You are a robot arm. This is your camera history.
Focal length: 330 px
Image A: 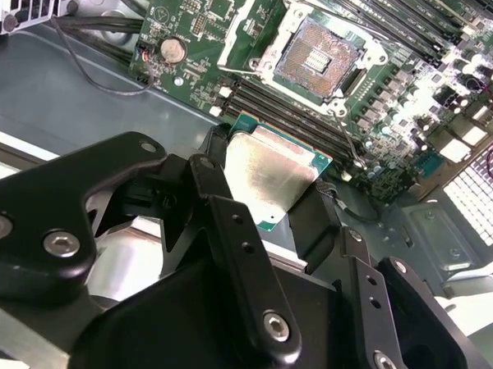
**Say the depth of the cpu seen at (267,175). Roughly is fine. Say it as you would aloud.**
one hundred fifty-two millimetres

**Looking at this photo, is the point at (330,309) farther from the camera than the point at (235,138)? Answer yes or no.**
no

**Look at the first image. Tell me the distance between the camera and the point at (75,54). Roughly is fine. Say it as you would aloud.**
two hundred seventy millimetres

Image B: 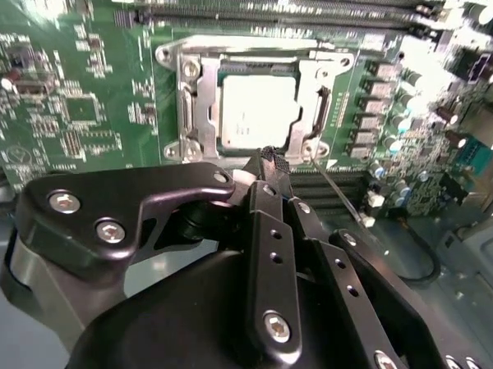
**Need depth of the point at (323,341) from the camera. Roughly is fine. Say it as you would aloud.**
seventy-four millimetres

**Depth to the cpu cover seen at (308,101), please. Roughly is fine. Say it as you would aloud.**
one hundred seventy-seven millimetres

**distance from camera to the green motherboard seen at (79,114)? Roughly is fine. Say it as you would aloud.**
one hundred seventy-one millimetres

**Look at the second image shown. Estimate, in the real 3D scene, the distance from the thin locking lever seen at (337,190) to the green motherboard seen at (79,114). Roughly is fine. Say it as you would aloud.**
one hundred sixty-five millimetres

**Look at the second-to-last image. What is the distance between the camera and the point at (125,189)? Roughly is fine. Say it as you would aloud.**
one hundred three millimetres

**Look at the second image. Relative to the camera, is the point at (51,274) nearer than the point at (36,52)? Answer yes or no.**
yes

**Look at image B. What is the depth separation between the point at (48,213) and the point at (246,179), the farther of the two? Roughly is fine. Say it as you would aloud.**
sixty-five millimetres

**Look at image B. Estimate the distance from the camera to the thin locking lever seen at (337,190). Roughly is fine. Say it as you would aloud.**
two hundred twenty-two millimetres

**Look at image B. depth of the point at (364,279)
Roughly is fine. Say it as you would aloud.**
one hundred seven millimetres

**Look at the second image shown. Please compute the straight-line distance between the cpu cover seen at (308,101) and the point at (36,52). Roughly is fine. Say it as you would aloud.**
one hundred thirty-six millimetres

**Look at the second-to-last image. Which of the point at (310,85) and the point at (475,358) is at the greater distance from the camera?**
the point at (310,85)

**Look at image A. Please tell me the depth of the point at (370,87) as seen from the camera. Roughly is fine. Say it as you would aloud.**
two hundred ninety-three millimetres

